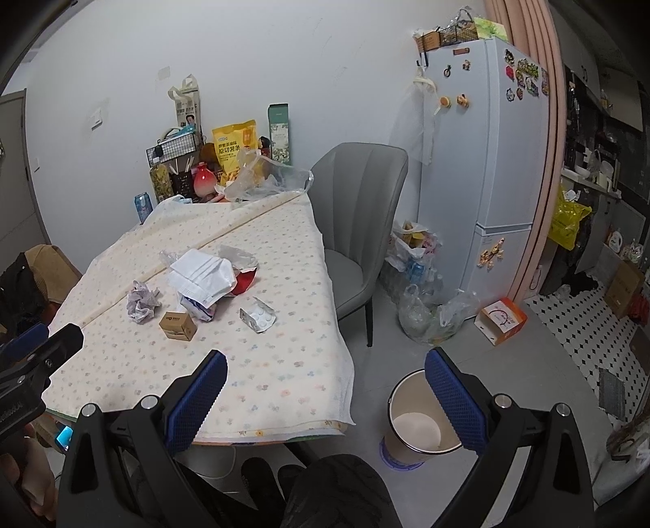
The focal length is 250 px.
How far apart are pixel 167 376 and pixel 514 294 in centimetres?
164.7

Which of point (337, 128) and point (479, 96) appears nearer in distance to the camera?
point (479, 96)

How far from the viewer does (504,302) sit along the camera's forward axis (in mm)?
1184

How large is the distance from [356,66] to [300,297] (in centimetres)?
121.7

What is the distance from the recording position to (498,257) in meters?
1.02

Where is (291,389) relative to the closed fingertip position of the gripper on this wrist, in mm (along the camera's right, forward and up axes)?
(-38, 125, -85)

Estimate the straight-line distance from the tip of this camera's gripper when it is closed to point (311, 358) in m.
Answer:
0.17

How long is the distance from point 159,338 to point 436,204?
1335mm

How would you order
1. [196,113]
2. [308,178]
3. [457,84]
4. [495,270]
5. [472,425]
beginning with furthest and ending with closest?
[495,270]
[196,113]
[457,84]
[308,178]
[472,425]

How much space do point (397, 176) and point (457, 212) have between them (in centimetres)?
53.7

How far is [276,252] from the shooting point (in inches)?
19.54

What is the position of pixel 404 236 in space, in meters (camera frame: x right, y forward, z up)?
(0.438, 1.318, 0.234)

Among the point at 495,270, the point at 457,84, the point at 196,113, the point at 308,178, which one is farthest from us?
the point at 495,270

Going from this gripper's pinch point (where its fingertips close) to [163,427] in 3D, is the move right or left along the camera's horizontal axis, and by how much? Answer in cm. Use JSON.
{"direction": "left", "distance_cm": 5.3}

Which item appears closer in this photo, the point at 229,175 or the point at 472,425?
the point at 472,425

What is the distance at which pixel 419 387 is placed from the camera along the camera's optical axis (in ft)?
2.06

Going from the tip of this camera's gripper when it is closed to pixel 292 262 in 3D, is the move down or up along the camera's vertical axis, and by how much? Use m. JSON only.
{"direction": "up", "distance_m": 0.066}

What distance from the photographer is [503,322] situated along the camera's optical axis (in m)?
1.07

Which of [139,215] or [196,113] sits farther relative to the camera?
[196,113]

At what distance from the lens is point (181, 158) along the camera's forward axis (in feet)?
2.96

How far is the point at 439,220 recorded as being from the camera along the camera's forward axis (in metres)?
1.22

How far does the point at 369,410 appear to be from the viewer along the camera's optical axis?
3.016 feet

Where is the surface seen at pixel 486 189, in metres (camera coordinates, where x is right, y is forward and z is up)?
(0.669, 0.827, 0.369)

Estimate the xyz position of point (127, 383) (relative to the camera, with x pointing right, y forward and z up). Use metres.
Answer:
(-0.274, 0.242, -0.146)

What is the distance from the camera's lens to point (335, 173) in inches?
38.37

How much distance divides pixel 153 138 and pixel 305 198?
0.94 m

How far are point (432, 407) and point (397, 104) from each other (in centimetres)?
137.9
